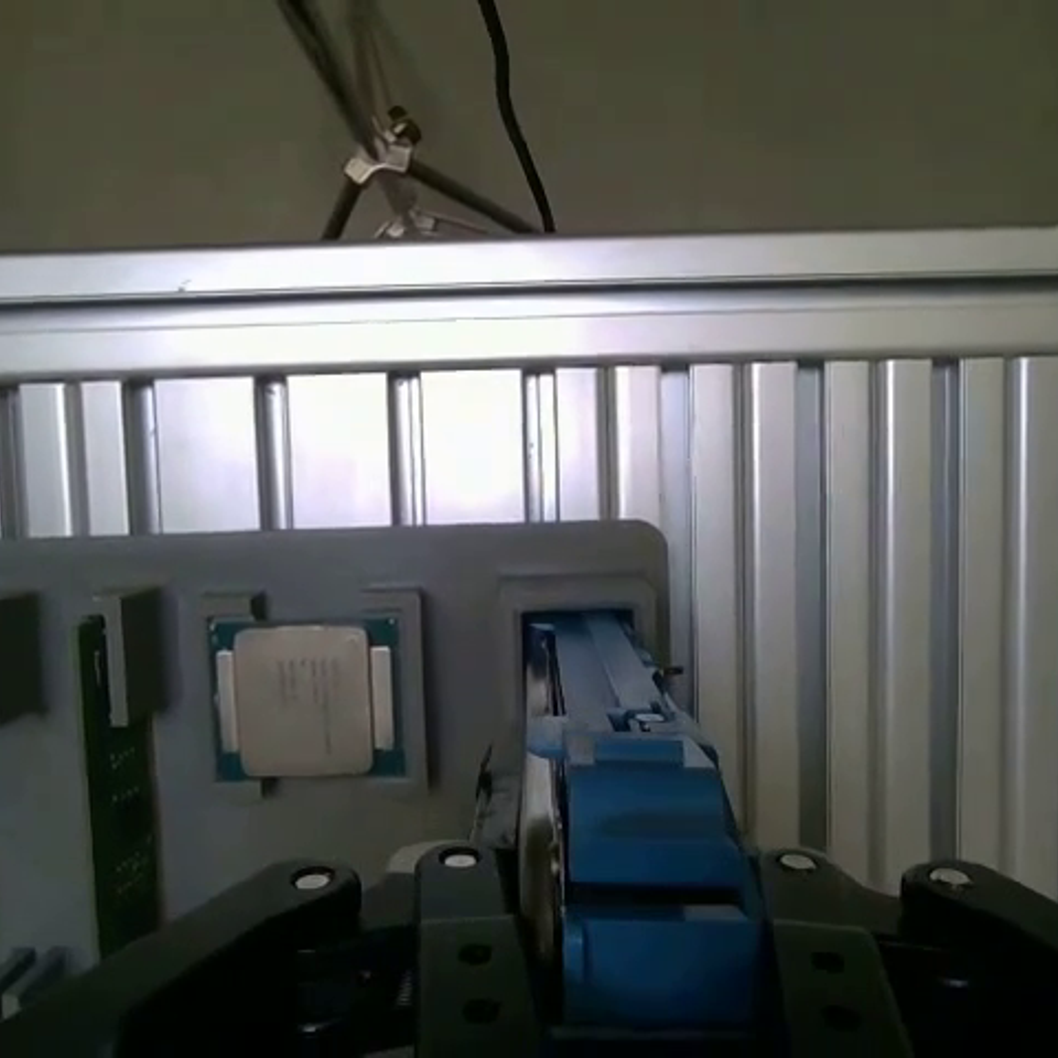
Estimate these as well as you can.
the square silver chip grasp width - 0.038 m
